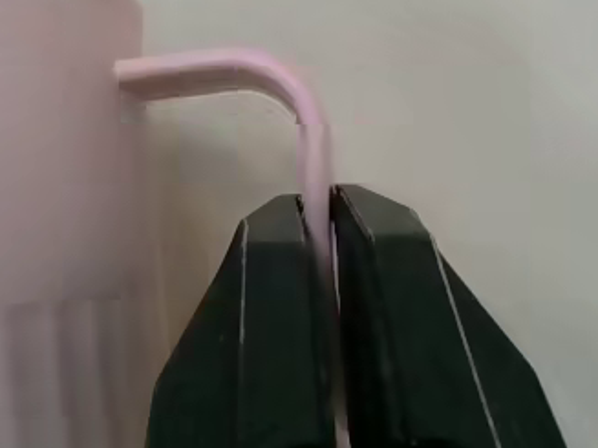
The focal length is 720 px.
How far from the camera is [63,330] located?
8.4 centimetres

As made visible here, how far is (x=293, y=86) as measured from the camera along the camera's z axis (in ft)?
0.32

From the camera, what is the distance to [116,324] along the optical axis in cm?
9.2

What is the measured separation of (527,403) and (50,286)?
0.173 feet

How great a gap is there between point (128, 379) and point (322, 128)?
4.0cm

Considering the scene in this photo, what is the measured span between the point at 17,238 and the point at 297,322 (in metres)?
0.04

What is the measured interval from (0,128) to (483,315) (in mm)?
56

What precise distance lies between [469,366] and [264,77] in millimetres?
50

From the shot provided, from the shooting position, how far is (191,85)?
100mm

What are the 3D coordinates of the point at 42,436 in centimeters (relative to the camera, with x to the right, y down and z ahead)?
(-2.8, 2.3, 8.0)

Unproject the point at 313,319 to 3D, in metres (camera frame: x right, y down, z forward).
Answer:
(0.001, 0.009, 0.069)

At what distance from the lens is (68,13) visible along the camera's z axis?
0.09 metres

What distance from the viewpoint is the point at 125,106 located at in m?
0.10

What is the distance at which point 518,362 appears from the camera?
0.07 m

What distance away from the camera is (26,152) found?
8.3cm

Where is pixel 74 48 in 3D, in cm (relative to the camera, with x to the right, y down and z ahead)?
(-2.9, -2.2, 9.0)

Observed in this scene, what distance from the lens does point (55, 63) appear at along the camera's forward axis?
0.09 metres
